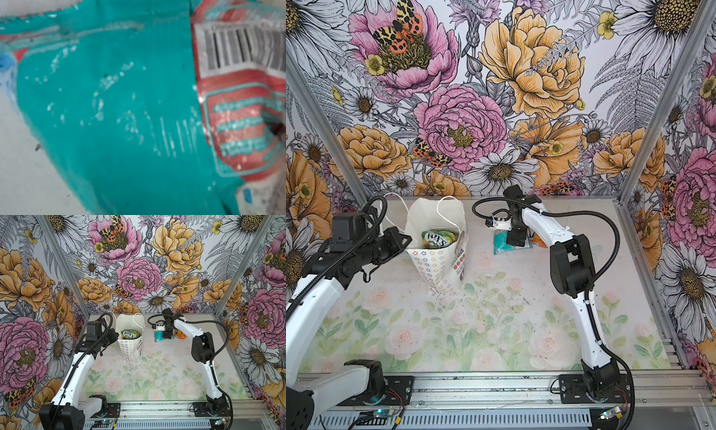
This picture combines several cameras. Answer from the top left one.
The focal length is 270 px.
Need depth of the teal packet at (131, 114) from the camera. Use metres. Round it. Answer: The teal packet at (131, 114) sits about 0.08 metres away.
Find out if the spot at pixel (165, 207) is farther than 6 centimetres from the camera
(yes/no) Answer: Yes
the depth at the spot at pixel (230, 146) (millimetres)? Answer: Around 67 millimetres.
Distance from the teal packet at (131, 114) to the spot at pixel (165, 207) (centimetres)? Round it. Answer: Around 3 centimetres.
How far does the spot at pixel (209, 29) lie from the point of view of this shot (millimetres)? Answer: 76 millimetres or so.
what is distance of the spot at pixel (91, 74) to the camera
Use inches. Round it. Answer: Roughly 3 inches from the viewpoint.
